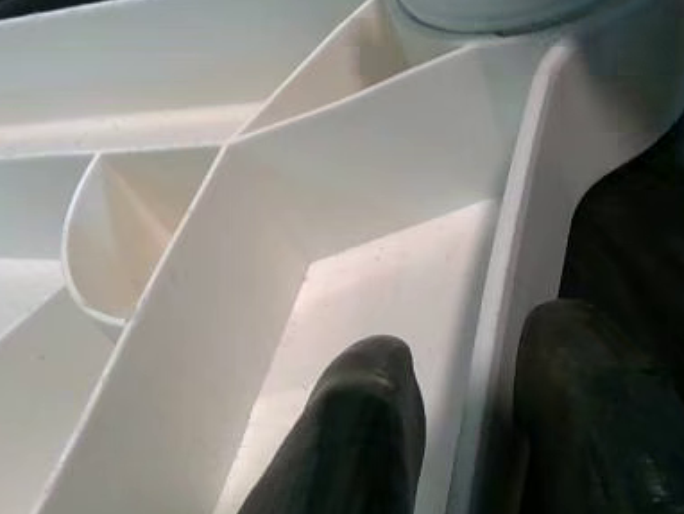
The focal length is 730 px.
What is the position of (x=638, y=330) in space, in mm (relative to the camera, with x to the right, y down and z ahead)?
(52, 13, 122)

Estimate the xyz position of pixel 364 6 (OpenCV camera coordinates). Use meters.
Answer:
(0.005, -0.056, 0.162)

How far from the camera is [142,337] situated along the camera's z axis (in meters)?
0.13

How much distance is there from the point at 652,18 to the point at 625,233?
39 mm

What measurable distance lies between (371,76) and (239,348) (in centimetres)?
6.8

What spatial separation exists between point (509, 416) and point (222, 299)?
0.222 ft

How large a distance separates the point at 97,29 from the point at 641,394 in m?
0.20

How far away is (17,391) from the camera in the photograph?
14.9 cm

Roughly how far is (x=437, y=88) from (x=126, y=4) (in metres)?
0.12

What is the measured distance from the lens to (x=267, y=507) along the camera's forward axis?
0.220ft

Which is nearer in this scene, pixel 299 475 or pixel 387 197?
pixel 299 475

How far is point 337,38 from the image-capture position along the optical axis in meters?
0.16

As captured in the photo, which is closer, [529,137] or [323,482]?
[323,482]

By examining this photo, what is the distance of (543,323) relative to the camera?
0.09 metres

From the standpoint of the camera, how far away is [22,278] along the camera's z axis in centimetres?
20.6

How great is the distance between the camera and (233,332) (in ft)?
0.46

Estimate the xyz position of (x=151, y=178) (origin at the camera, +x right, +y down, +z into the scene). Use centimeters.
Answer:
(-4.1, -1.7, 16.1)

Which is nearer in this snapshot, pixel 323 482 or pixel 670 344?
pixel 323 482

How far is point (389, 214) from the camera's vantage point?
15.1cm

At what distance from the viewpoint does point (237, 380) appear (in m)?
0.14

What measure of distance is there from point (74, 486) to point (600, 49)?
113mm
